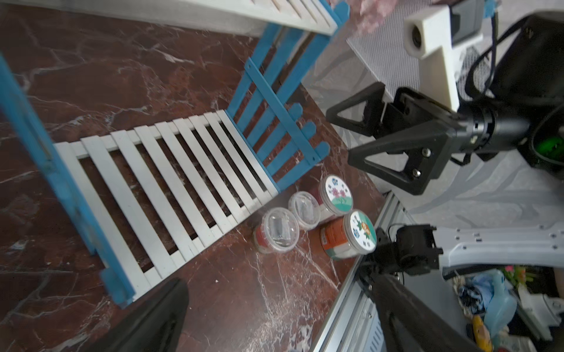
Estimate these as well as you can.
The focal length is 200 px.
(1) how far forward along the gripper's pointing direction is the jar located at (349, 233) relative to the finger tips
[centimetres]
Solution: 23.5
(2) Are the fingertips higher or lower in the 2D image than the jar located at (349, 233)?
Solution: lower
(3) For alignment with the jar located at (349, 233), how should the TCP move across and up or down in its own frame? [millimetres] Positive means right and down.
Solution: 135, 183
